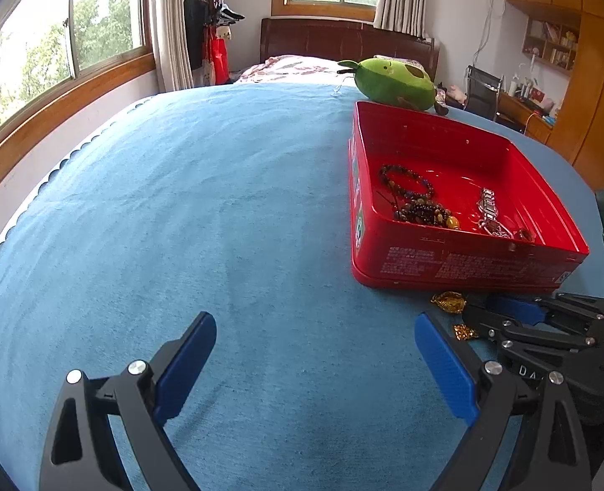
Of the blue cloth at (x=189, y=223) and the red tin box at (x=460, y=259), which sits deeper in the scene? The blue cloth is farther.
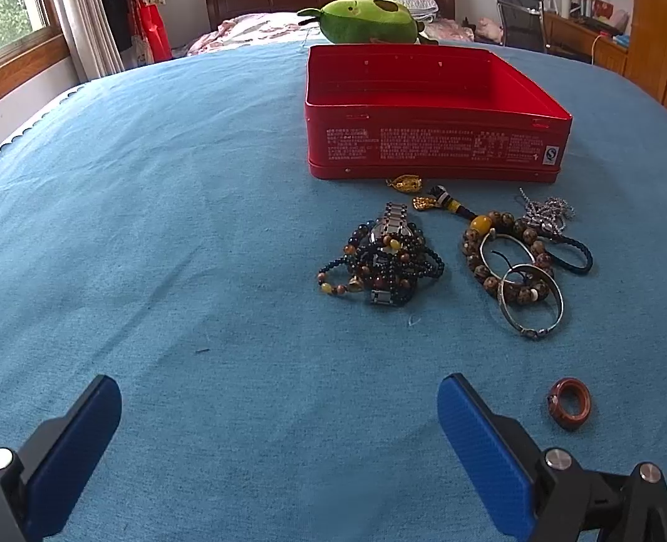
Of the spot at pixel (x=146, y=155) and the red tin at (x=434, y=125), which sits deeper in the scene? The spot at pixel (x=146, y=155) is farther.
